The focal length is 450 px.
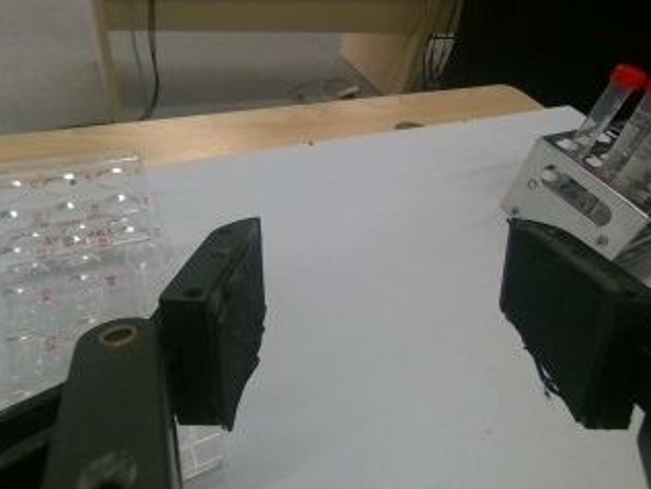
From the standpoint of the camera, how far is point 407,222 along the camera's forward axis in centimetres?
36.1

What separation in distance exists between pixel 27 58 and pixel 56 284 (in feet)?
6.73

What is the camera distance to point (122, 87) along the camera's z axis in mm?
1649

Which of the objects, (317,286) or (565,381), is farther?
(317,286)

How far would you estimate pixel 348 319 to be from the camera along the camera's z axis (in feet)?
0.93

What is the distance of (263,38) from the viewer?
91.09 inches

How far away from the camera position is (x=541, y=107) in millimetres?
617

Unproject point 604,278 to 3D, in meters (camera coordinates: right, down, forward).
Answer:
(0.047, 0.006, 0.074)

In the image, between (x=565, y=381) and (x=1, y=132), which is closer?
(x=565, y=381)

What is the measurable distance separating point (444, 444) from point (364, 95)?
1.95m

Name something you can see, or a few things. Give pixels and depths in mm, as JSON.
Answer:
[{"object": "well plate", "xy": [58, 253], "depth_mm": 198}, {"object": "rack", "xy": [569, 198], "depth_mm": 343}]

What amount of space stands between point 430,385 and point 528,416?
0.06 metres

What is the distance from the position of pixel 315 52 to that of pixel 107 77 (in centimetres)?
115.9

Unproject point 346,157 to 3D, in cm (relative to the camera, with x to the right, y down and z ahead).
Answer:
(1.9, -8.1, 41.3)

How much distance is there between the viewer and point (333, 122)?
49.8 centimetres

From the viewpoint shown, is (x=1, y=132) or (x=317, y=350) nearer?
(x=317, y=350)

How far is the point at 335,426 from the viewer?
0.23 m

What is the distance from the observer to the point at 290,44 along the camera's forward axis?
7.575 ft
